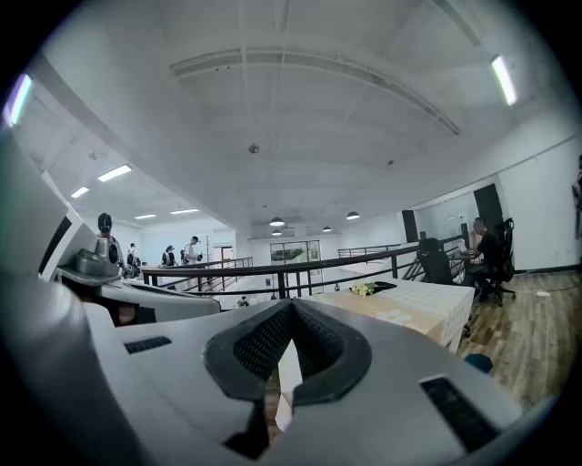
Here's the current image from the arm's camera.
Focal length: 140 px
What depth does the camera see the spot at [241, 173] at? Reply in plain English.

3.56 m or so.

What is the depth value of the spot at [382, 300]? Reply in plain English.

Approximately 0.75 m.

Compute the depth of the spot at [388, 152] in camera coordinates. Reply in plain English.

That's 3.13 m.

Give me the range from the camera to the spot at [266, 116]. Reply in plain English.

It's roughly 2.10 m from the lens.

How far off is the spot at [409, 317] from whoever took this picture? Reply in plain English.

That's 0.48 m.

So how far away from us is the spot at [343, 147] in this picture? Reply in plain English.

The camera is 3.05 m from the spot at [343, 147].

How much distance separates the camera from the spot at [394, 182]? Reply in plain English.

Around 3.96 m.

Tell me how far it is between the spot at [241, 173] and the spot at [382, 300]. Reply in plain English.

Close to 4.05 m.

